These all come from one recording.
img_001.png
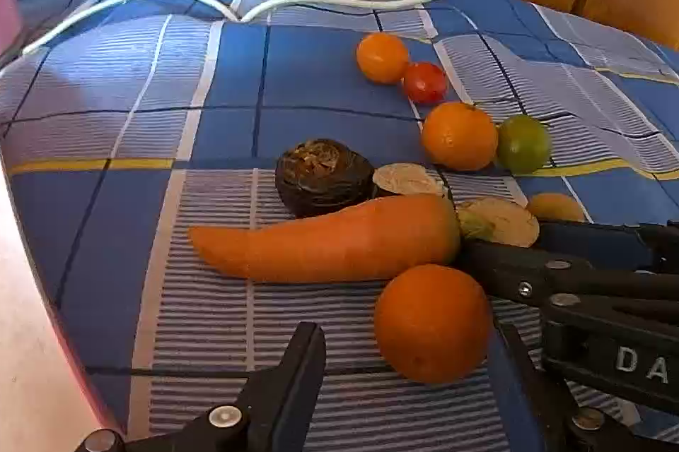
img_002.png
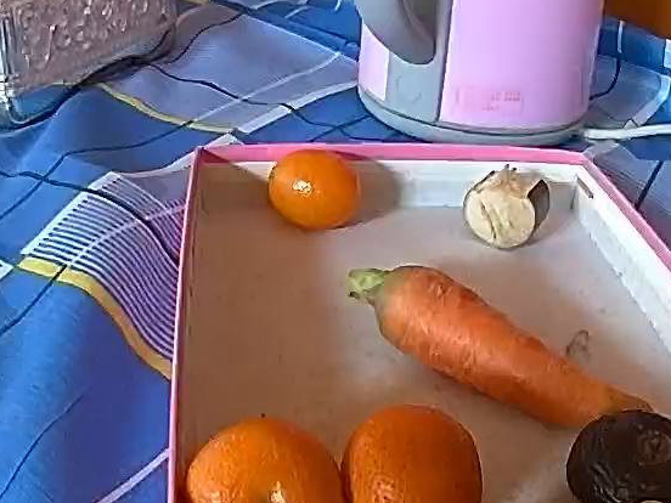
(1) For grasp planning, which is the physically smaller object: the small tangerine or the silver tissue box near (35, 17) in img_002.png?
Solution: the small tangerine
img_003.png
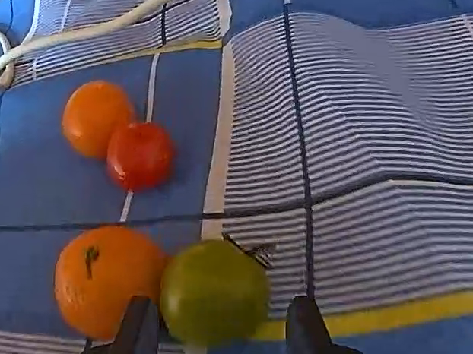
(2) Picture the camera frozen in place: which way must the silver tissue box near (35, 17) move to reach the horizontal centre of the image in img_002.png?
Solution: right
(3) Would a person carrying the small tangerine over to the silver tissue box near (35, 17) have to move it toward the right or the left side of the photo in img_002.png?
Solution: left
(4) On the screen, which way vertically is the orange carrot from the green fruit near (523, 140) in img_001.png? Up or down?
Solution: down
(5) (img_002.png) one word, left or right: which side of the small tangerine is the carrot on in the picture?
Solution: right
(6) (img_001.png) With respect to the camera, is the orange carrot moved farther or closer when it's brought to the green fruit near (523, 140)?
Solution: farther
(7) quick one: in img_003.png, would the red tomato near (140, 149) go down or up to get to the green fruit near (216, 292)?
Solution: down
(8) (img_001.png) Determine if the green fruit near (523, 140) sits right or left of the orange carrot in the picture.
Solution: right
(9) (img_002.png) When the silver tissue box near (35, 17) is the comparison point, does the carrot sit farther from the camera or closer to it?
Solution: closer
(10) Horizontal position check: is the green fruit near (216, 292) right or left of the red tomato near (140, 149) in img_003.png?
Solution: right
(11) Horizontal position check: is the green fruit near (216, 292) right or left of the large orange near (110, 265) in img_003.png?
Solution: right
